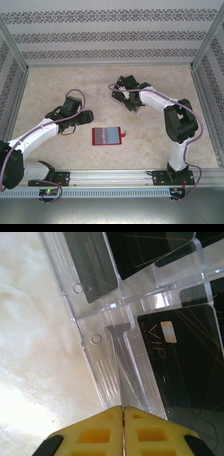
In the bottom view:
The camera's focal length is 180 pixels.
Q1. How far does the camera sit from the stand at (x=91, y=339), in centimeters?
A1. 13.4 centimeters

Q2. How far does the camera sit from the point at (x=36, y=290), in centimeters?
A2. 12.5 centimeters

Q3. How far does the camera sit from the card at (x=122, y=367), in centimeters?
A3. 13.6 centimeters

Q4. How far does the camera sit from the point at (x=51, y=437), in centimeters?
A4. 6.4 centimeters

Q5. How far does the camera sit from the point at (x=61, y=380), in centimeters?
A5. 13.6 centimeters

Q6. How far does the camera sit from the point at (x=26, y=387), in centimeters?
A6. 13.4 centimeters

